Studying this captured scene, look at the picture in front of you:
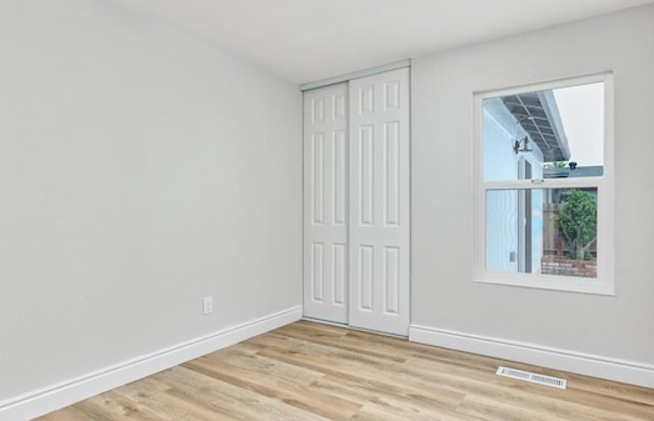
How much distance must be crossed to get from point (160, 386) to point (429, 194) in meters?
2.41

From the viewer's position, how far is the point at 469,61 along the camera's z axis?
10.4ft

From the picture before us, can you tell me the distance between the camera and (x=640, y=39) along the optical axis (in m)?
2.54

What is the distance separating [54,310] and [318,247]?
2337 millimetres

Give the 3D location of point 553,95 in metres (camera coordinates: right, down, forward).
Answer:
(1.64, -0.83, 2.93)

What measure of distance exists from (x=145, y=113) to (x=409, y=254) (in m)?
2.31

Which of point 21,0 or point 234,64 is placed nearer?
point 21,0

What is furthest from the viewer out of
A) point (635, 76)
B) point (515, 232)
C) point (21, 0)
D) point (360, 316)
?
point (360, 316)

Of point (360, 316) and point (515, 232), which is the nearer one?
point (515, 232)

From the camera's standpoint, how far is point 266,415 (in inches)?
87.0

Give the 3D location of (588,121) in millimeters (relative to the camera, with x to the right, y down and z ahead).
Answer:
(1803, -613, 2792)

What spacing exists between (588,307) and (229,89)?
122 inches

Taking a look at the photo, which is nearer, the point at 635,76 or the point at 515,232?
the point at 635,76

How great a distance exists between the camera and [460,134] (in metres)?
3.22

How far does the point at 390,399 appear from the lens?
239 cm

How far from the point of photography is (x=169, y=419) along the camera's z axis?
2.16 meters

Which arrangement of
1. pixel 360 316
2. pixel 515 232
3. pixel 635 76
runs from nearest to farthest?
pixel 635 76
pixel 515 232
pixel 360 316

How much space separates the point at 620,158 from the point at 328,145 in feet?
7.78

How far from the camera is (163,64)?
2829 mm

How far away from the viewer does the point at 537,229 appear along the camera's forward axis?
3.01 meters

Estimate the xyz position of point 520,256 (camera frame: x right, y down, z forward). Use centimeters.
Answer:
(148, 35, 309)

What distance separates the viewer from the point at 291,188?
13.3 feet

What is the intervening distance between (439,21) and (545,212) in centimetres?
157
